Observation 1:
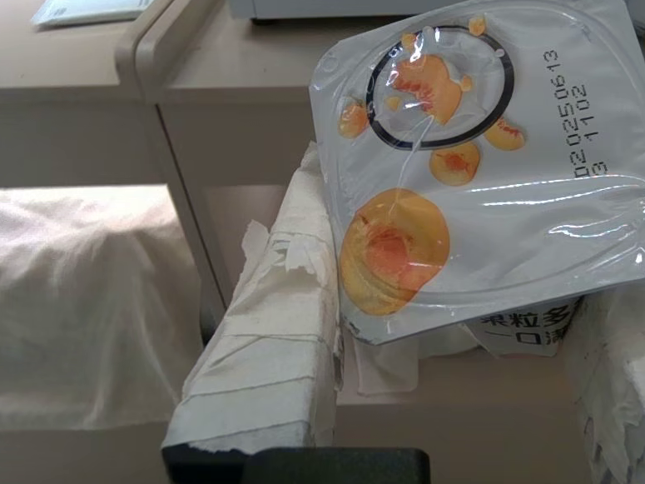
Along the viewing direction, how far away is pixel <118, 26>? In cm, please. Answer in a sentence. Pixel <118, 26> lies at roughly 51.6 cm from the camera.
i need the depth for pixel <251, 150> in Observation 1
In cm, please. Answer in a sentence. The distance from the camera to pixel <251, 150> in Observation 1 is 46.2 cm.
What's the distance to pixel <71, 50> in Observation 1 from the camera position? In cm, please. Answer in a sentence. Pixel <71, 50> in Observation 1 sits 48.4 cm from the camera.
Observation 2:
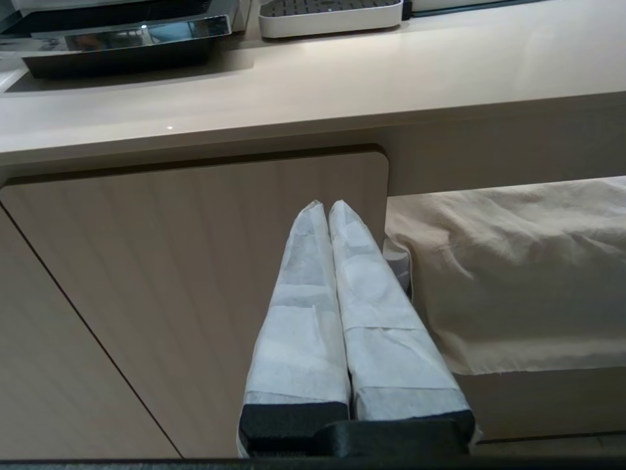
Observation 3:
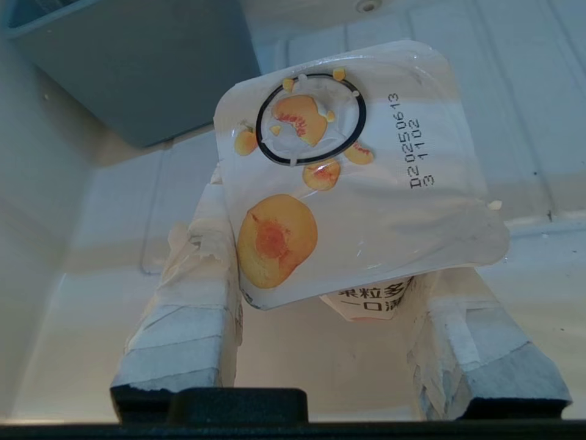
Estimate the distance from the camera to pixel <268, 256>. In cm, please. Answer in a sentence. Seen from the camera, pixel <268, 256> lies at a depth of 9.6 cm.
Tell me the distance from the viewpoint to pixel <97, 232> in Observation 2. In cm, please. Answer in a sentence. The distance between the lens and pixel <97, 232> in Observation 2 is 45.8 cm.
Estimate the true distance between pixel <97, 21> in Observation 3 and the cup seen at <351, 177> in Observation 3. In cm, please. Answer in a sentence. Pixel <97, 21> in Observation 3 and the cup seen at <351, 177> in Observation 3 are 17.1 cm apart.
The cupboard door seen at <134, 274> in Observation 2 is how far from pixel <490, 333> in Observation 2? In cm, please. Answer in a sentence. Measured point to point, pixel <490, 333> in Observation 2 and the cupboard door seen at <134, 274> in Observation 2 are 60.5 cm apart.
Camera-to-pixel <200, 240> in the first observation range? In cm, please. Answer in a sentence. Along the camera's viewing axis, pixel <200, 240> in the first observation is 55.4 cm out.
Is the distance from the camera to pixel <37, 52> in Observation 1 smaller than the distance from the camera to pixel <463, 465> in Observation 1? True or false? True.
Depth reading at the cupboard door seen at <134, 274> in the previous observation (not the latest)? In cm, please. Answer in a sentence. Along the camera's viewing axis, the cupboard door seen at <134, 274> in the previous observation (not the latest) is 50.6 cm out.
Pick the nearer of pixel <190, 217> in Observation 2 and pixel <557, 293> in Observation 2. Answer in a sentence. Comparing pixel <190, 217> in Observation 2 and pixel <557, 293> in Observation 2, the smaller distance from the camera belongs to pixel <190, 217> in Observation 2.
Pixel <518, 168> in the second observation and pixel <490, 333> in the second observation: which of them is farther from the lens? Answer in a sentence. Comparing pixel <518, 168> in the second observation with pixel <490, 333> in the second observation, the object at greater depth is pixel <490, 333> in the second observation.
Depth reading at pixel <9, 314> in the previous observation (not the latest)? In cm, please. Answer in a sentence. The camera's distance to pixel <9, 314> in the previous observation (not the latest) comes out to 54.4 cm.
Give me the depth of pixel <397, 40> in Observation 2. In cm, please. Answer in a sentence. The estimated depth of pixel <397, 40> in Observation 2 from the camera is 53.2 cm.
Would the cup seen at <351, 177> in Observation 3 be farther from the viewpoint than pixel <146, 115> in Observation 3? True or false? False.
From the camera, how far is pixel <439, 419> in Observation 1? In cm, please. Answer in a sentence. Pixel <439, 419> in Observation 1 is at a depth of 76.3 cm.
